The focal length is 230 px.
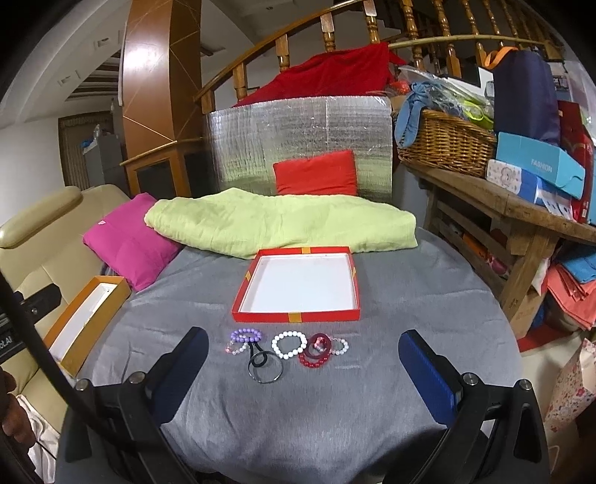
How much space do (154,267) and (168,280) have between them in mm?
98

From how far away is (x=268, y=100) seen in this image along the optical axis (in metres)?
0.95

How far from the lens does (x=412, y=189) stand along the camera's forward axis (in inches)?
44.54

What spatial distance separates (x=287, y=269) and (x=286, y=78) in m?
0.99

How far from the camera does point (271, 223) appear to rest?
709 millimetres

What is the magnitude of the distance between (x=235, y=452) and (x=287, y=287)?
0.39 m

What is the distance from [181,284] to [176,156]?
73.6 cm

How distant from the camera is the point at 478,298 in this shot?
17.55 inches

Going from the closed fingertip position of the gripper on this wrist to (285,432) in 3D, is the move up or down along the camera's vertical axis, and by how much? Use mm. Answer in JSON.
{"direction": "down", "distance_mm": 218}

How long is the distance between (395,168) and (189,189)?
109.4 centimetres

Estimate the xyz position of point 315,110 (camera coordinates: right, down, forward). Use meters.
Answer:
(0.067, -0.759, 0.960)

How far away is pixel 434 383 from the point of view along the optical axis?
0.07 m

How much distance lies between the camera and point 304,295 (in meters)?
0.52

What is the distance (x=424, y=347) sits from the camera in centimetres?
8.7

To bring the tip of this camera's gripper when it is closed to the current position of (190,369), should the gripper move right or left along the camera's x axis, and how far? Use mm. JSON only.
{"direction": "left", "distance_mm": 52}

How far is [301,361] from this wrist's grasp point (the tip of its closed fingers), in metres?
0.28

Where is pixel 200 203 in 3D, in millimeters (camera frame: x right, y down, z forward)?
(-382, -223, 785)

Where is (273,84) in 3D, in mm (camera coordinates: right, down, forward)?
(-147, -914, 912)

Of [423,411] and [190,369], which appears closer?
[190,369]

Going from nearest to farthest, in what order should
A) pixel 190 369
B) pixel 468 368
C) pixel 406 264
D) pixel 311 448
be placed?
pixel 190 369 < pixel 311 448 < pixel 468 368 < pixel 406 264

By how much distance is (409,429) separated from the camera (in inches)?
9.67

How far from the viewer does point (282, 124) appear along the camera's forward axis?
1016 mm

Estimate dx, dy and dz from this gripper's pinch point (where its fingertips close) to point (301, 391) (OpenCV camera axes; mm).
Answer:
(-2, 170, 195)

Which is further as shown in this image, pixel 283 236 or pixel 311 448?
pixel 283 236

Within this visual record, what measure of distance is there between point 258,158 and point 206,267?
0.74m

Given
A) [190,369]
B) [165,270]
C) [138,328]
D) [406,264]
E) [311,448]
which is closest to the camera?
[190,369]
